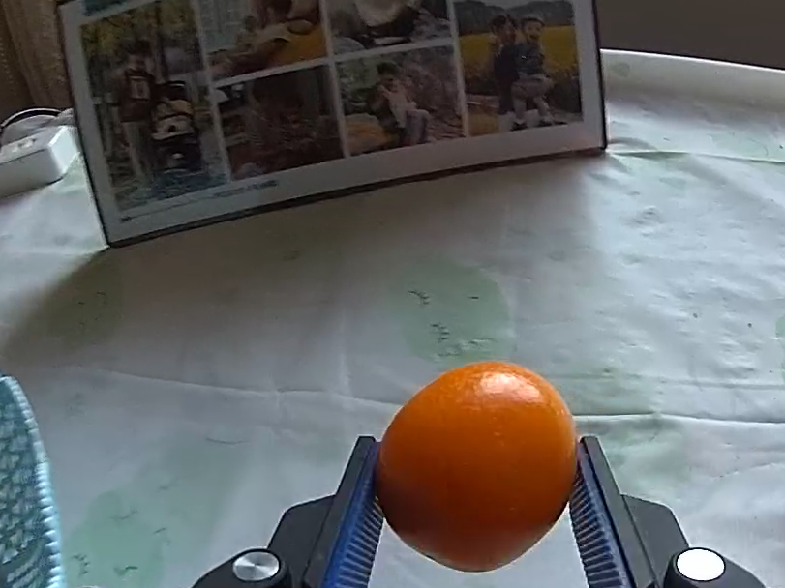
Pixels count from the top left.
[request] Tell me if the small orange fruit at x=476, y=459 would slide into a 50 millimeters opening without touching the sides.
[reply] Yep
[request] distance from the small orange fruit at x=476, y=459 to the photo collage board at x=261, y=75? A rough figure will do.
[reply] 256 millimeters
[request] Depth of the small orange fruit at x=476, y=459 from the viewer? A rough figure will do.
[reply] 99 millimeters
